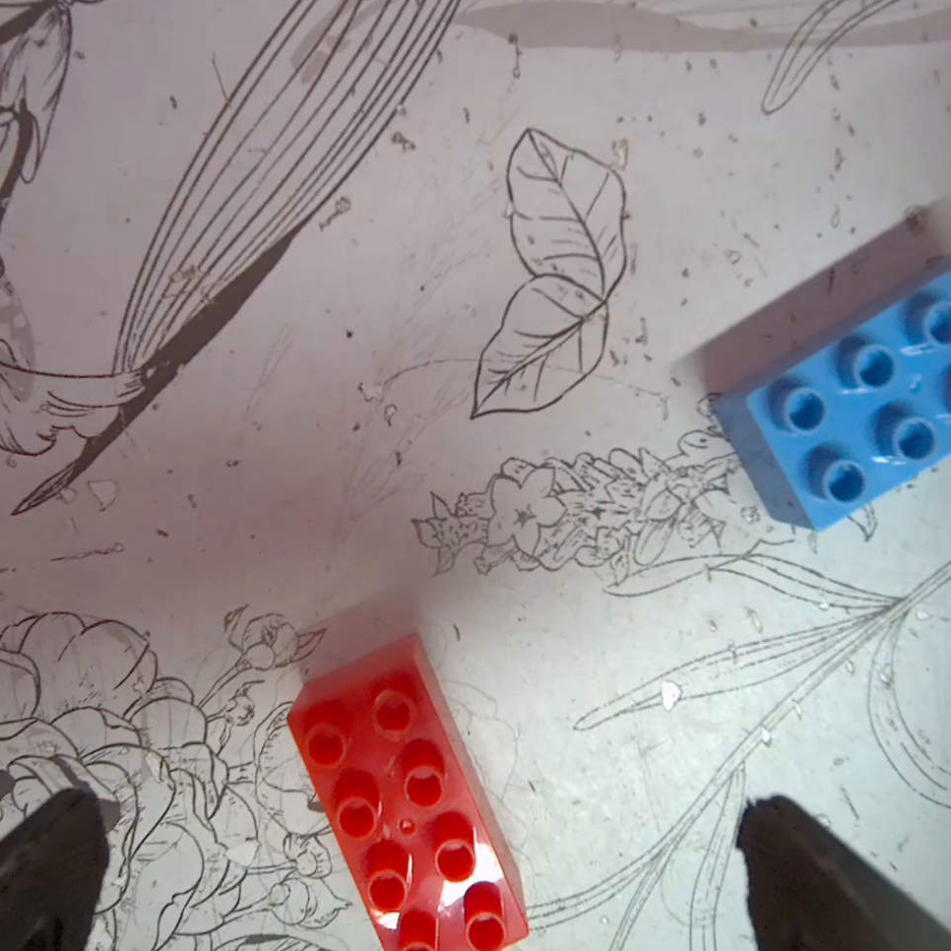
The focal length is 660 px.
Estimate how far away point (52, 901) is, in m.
0.084
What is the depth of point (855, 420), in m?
0.140
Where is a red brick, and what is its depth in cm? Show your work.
Location: (408, 813)
Endpoints: (338, 843), (478, 785)
Size in pixels = √((478 - 338)² + (843 - 785)²) = 152 px
Physical size ≈ 3.2 cm
Depth = focal length × physical size / size in pixels = 660 × 3.2 / 152 = 13.9 cm
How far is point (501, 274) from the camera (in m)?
0.162
